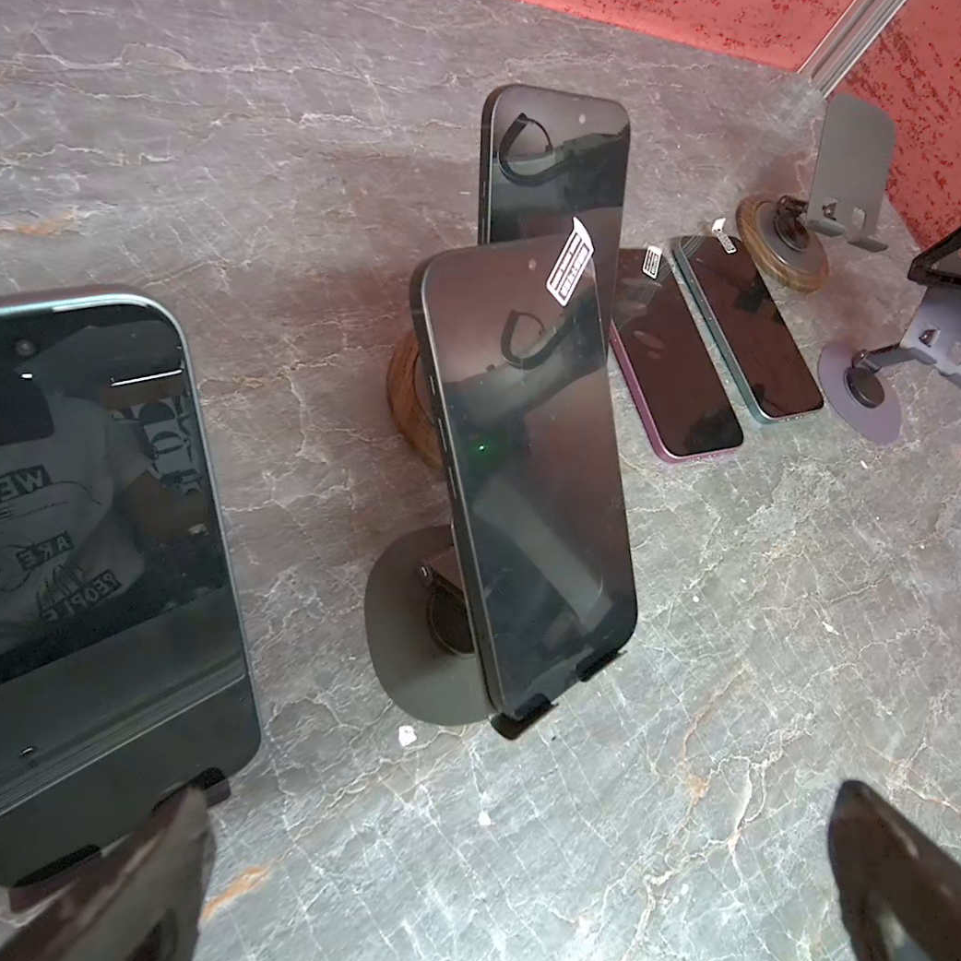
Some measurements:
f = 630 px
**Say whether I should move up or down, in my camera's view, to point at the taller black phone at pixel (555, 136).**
up

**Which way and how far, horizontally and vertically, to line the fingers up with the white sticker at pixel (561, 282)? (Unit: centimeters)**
1.6 right / 4.5 up

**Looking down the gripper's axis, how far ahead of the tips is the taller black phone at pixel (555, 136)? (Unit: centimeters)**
20.9

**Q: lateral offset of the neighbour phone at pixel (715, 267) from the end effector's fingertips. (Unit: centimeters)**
15.1 right

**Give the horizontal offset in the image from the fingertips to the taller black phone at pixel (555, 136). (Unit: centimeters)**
1.7 right

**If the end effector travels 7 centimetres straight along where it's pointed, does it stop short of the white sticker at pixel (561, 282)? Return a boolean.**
true

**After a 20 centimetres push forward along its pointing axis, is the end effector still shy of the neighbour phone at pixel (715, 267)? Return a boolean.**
true

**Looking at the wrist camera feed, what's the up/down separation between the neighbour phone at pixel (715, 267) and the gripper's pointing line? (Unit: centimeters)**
0.2 up

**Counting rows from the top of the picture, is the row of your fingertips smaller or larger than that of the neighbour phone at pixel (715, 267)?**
larger

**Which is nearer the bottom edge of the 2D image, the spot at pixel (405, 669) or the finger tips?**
the finger tips

